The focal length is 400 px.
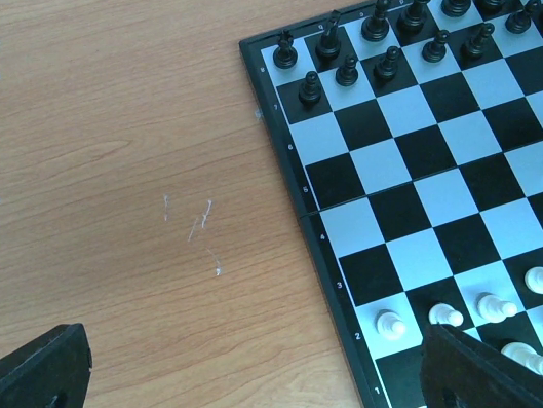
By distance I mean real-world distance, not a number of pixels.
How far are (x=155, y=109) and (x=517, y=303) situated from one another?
276mm

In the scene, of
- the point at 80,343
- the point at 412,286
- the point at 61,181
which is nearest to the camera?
the point at 80,343

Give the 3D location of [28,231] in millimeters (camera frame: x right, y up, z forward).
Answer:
(-177, -20, 281)

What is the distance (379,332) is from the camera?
24.2 cm

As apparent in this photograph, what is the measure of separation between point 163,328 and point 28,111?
0.20 metres

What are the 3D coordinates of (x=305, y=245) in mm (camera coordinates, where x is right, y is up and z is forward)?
(23, -28, 274)

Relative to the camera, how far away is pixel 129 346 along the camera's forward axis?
259mm

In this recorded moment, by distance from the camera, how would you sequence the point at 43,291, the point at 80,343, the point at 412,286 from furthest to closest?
the point at 43,291 → the point at 412,286 → the point at 80,343

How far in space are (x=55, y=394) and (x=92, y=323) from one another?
205mm

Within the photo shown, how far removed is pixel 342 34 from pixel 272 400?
25.6cm

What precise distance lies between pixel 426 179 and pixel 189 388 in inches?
8.02

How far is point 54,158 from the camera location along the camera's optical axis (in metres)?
0.29

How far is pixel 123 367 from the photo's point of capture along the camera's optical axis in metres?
0.26

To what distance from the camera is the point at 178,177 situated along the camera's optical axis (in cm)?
28.9

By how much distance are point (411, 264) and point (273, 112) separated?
0.446ft

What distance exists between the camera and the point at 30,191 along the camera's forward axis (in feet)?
0.95

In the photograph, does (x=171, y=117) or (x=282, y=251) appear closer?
(x=282, y=251)

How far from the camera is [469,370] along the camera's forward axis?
0.07m

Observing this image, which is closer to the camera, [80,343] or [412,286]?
[80,343]

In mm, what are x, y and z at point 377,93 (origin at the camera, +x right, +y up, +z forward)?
(73, 77, 283)

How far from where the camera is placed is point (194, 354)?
10.14 inches

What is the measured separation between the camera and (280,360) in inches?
10.06

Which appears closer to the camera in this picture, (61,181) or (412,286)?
(412,286)
